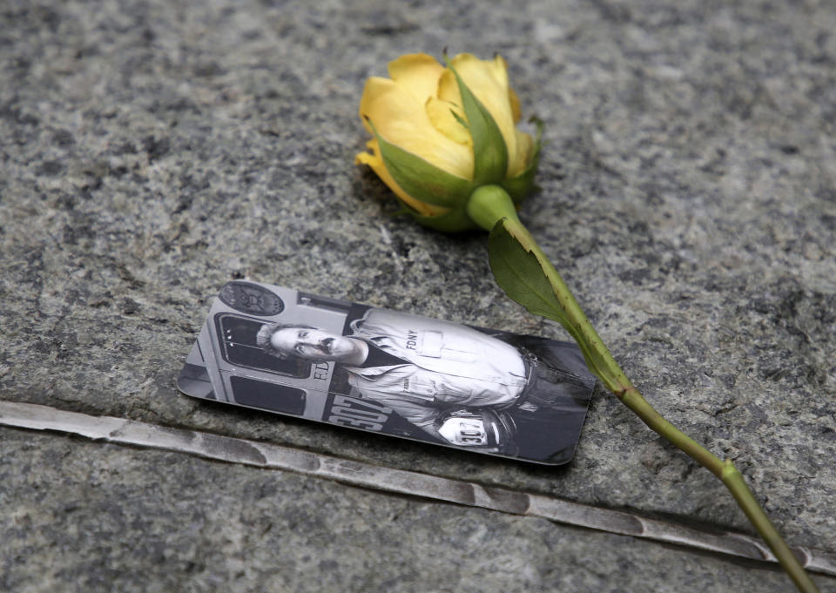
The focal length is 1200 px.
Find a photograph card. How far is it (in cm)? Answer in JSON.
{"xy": [390, 374], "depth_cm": 25.1}
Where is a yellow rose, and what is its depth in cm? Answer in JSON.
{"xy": [447, 136], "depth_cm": 26.7}
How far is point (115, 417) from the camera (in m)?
0.246
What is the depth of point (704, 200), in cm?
31.2
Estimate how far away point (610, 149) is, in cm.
32.6
